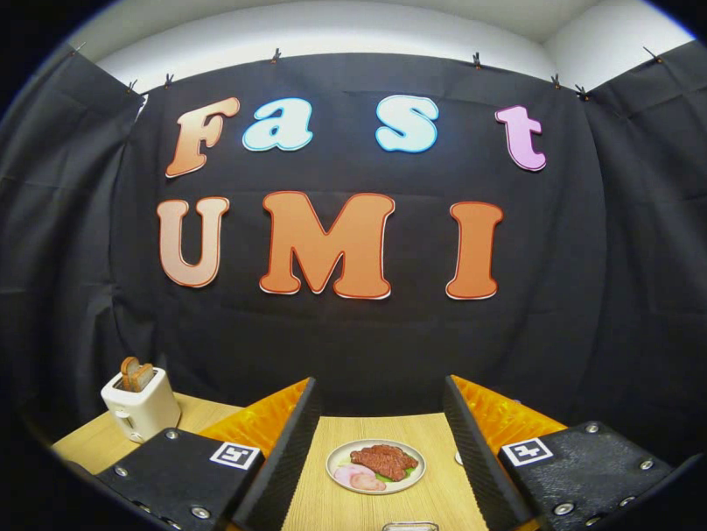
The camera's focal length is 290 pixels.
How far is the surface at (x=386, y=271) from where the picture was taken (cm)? The depth is 80.5 cm.
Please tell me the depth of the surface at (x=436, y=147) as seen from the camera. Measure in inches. About 30.9 in.
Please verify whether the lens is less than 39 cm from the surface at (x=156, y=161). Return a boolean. False
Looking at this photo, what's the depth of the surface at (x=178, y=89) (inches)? Its depth is about 34.7 in.
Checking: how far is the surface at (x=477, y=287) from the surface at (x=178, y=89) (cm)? Straight line: 156.7 cm.
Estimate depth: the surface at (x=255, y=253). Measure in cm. It's roughly 83.3 cm from the lens.
